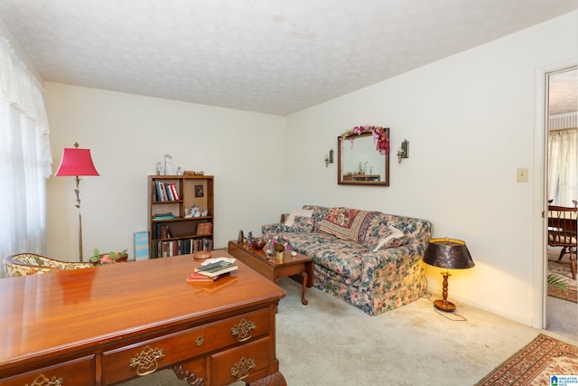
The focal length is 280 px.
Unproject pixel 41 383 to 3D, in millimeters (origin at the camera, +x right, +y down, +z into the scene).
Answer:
(-715, 552, 815)

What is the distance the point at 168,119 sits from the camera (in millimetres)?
4488

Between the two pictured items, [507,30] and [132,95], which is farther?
[132,95]

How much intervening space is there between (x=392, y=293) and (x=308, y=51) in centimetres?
251

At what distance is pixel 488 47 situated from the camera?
2658mm

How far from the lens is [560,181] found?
17.9 ft

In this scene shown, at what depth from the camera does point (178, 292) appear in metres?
1.20

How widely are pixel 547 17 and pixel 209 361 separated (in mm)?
3349

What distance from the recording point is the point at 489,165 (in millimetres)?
2674

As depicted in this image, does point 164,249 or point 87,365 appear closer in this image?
point 87,365

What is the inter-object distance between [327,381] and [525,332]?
70.6 inches

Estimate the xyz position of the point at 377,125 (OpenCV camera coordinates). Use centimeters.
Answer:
(117, -90, 374)

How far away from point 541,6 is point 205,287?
9.90 feet

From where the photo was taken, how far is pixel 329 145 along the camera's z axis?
459cm

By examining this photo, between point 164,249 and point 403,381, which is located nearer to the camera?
point 403,381

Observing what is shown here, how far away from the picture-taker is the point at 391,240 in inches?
111

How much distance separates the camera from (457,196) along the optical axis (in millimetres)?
2918

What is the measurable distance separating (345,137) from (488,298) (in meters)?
2.60

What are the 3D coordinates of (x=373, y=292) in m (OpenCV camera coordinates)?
(0.77, 0.90, 2.56)

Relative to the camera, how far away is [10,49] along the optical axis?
2.13 meters

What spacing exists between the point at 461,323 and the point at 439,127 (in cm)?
194

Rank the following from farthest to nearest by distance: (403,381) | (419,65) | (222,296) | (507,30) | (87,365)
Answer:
(419,65)
(507,30)
(403,381)
(222,296)
(87,365)

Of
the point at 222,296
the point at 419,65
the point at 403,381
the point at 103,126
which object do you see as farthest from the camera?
the point at 103,126
